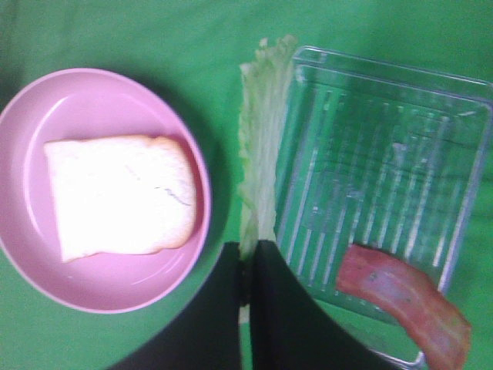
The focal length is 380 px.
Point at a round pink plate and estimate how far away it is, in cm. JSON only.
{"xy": [79, 103], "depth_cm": 34.0}
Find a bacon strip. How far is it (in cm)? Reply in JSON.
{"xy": [370, 275], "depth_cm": 30.3}
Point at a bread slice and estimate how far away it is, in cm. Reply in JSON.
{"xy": [124, 192], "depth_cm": 32.2}
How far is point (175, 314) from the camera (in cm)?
34.8
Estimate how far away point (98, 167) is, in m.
0.327
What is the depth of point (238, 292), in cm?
9.1
